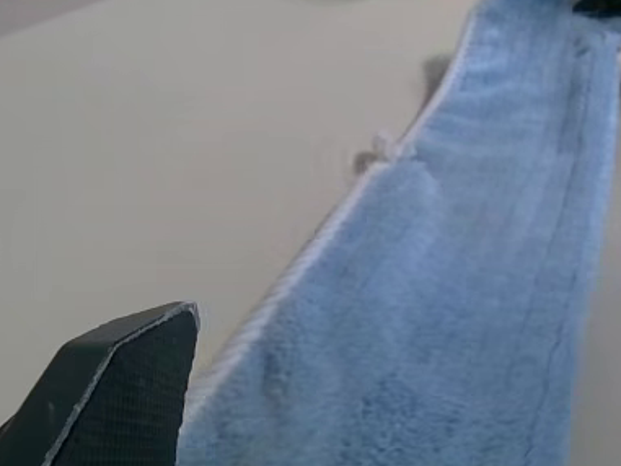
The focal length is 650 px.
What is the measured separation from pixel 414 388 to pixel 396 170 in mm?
140

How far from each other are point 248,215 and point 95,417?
0.226 m

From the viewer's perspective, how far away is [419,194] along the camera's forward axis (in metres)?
0.292

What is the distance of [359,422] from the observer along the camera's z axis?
0.610 ft

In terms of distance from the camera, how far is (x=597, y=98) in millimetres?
376

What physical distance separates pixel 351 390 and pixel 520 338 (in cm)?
6.8

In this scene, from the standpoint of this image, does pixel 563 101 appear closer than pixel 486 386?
No

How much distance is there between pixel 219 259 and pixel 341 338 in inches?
2.87

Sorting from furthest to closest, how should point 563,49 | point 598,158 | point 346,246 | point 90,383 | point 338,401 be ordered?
1. point 563,49
2. point 598,158
3. point 346,246
4. point 338,401
5. point 90,383

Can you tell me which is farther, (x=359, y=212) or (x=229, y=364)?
(x=359, y=212)

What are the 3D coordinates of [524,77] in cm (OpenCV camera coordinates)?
(13.7, -10.0, 40.7)

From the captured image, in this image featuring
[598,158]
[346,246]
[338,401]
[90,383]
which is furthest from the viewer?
[598,158]

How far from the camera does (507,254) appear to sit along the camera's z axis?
259 mm

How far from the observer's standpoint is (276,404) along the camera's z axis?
191mm

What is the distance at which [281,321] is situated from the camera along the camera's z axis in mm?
225

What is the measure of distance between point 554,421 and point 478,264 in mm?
76

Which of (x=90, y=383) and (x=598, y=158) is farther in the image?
(x=598, y=158)

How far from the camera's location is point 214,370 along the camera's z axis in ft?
0.685

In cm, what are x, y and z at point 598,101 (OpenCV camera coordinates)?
(17.2, -7.9, 37.3)

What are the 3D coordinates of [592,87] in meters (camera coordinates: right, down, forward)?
(0.173, -0.090, 0.385)

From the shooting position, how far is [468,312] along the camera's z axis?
0.754 feet

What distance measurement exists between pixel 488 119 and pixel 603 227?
0.335ft

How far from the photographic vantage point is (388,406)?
19.1 cm
